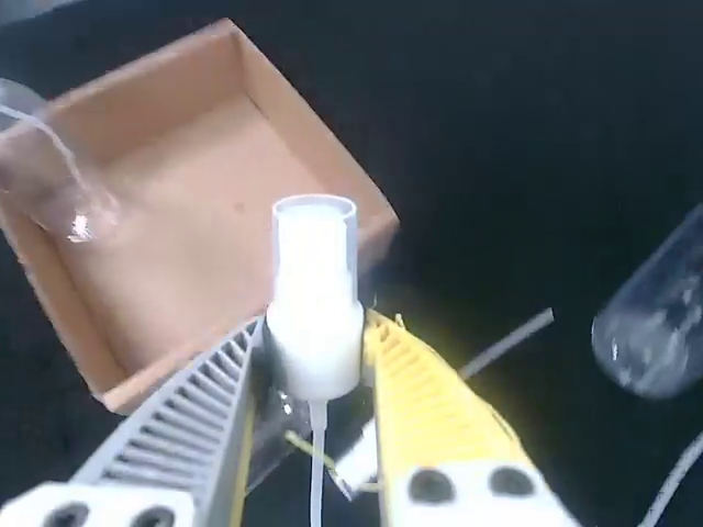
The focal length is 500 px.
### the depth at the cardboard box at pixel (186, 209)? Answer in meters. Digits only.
0.31

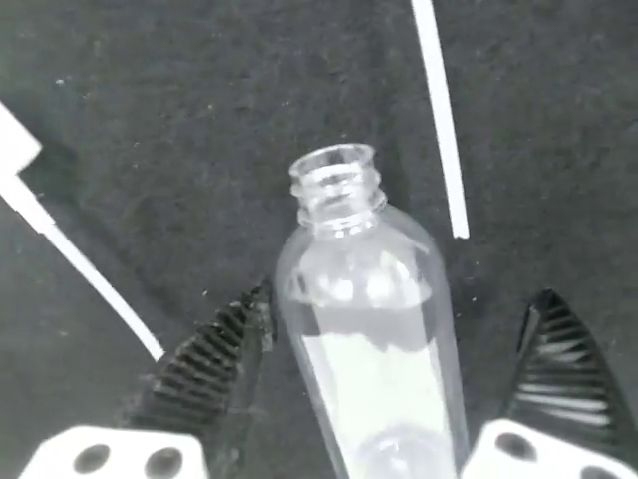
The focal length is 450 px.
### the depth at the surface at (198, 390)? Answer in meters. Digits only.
0.09

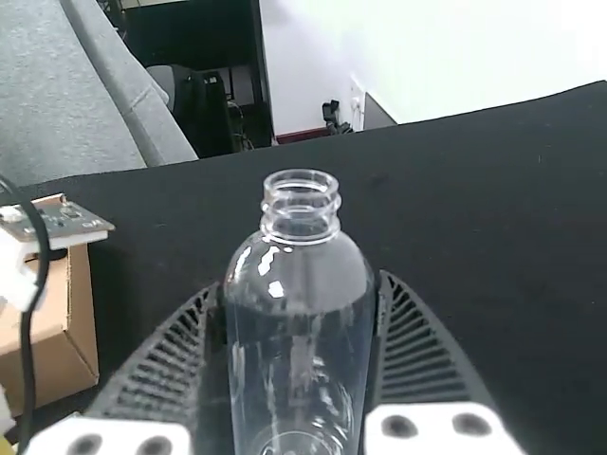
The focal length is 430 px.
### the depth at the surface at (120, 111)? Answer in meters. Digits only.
0.63

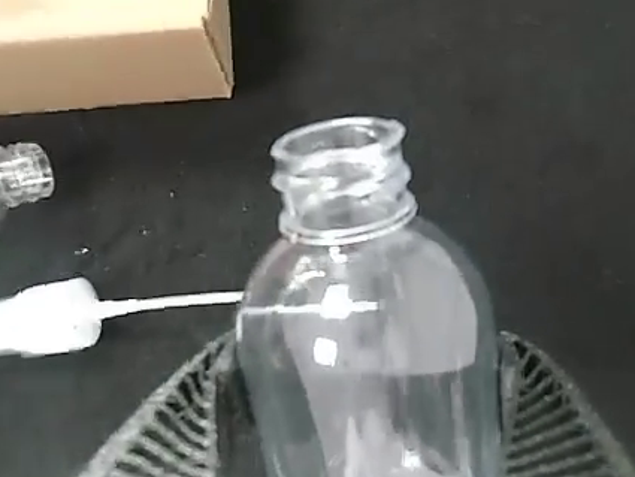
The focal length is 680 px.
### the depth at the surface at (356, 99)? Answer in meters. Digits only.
0.25

